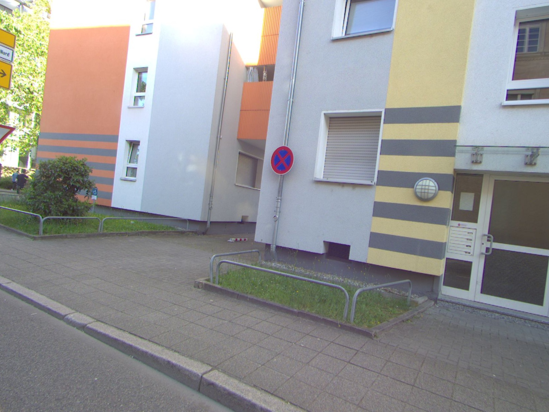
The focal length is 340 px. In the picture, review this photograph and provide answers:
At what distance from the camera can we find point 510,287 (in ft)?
17.8

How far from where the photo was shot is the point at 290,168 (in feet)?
23.0

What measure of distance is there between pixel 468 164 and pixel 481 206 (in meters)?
0.77

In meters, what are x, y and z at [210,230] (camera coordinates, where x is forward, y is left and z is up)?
(12.74, 2.39, -0.90)

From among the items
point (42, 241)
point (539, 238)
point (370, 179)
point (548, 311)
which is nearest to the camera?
point (548, 311)

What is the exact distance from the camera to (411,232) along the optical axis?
5886 millimetres

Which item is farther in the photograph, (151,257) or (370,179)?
(151,257)

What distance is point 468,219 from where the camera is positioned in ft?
19.0

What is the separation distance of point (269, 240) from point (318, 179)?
1667mm

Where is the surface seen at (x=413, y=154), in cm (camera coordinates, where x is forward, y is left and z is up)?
(593, -246, 87)

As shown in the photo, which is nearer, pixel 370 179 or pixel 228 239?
pixel 370 179

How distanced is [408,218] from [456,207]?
0.90 meters

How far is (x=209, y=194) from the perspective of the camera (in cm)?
1218

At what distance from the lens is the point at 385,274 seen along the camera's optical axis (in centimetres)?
621

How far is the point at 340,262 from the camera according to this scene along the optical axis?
6703mm

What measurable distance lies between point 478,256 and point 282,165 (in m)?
3.98

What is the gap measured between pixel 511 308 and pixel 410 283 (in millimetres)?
1761

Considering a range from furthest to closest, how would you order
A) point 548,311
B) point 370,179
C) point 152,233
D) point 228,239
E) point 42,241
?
point 228,239, point 152,233, point 42,241, point 370,179, point 548,311

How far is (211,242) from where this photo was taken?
10.7 metres

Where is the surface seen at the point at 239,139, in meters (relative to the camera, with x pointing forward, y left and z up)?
(13.50, 1.38, 2.50)

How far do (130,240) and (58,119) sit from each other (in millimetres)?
9896

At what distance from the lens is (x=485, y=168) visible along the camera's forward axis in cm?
542
